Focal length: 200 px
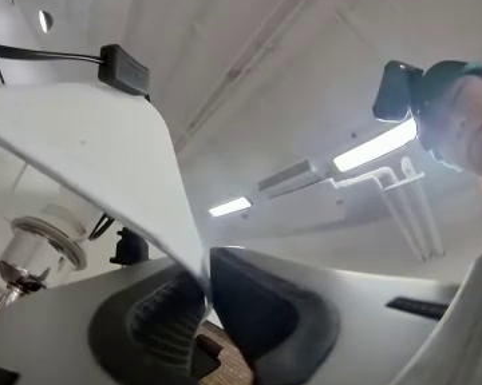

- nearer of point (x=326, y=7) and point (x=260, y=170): Point (x=326, y=7).
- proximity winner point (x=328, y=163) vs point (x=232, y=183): Point (x=328, y=163).
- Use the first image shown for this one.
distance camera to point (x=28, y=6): 2.05 meters.
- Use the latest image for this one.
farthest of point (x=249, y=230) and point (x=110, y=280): Point (x=249, y=230).
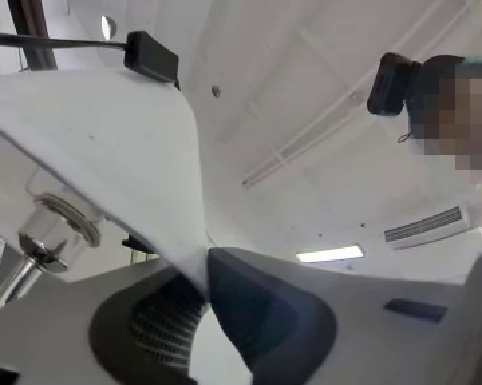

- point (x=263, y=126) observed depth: 3.28 meters.
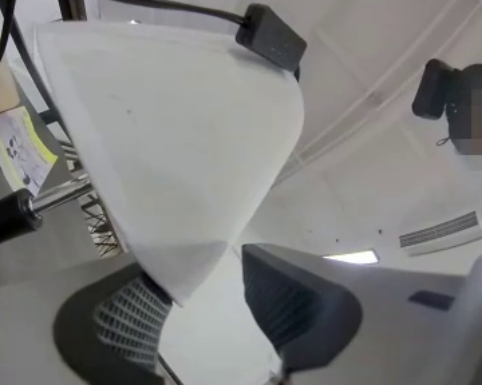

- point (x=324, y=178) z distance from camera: 3.15 meters.
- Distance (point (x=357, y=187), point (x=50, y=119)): 3.34 meters.
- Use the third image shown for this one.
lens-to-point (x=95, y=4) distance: 3.51 meters.
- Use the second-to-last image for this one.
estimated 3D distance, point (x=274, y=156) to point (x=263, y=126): 0.55 meters.
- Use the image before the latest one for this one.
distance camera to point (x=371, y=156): 2.38 meters.
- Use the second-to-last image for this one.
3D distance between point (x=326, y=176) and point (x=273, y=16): 2.34 meters.
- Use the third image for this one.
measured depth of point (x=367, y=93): 2.03 meters.
